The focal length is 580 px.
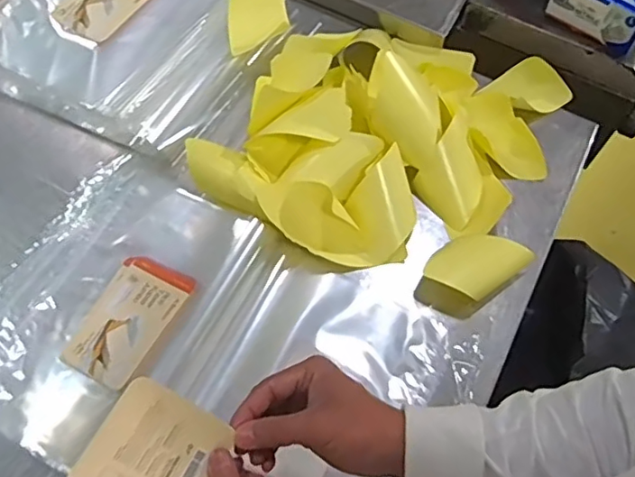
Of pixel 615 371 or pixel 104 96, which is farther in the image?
pixel 104 96

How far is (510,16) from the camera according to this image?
2.534 feet

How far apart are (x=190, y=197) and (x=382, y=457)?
398 mm

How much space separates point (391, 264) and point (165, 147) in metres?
0.311

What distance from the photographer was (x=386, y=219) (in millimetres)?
678

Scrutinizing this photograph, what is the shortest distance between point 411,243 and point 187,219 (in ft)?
0.864

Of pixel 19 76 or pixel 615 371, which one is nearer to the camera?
pixel 615 371

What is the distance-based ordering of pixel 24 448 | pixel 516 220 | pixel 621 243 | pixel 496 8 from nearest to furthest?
pixel 24 448
pixel 516 220
pixel 496 8
pixel 621 243

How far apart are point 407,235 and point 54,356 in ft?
1.321

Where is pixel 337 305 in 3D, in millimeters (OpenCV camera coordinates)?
(24, 75, 654)

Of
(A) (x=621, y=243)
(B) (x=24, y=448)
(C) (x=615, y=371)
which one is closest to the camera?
(C) (x=615, y=371)

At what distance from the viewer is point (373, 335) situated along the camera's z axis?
0.640m

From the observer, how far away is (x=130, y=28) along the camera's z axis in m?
0.793

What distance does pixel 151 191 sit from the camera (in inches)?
27.82

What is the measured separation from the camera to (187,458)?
41.0 cm

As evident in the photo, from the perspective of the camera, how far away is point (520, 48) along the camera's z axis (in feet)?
2.589

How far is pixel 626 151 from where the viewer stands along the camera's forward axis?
181.4cm

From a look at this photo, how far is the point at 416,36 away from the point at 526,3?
0.160m

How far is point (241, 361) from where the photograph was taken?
0.614 m

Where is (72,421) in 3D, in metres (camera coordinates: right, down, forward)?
(-0.240, 0.180, 0.598)

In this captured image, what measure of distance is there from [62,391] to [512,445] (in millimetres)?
446

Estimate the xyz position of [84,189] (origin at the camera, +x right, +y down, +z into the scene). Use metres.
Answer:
(-0.280, -0.060, 0.720)

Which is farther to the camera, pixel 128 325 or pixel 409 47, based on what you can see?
pixel 409 47
